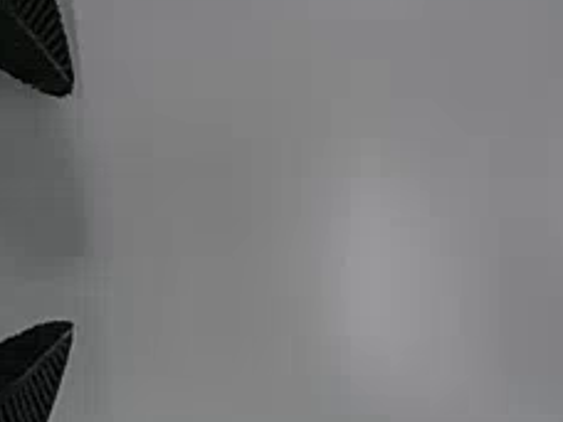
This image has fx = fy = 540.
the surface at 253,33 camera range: 0.199 m
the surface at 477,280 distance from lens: 0.317 m
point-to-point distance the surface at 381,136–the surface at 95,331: 0.148 m
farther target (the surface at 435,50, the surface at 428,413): the surface at 428,413
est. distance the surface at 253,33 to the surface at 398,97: 0.079 m
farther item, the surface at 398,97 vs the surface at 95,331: the surface at 398,97
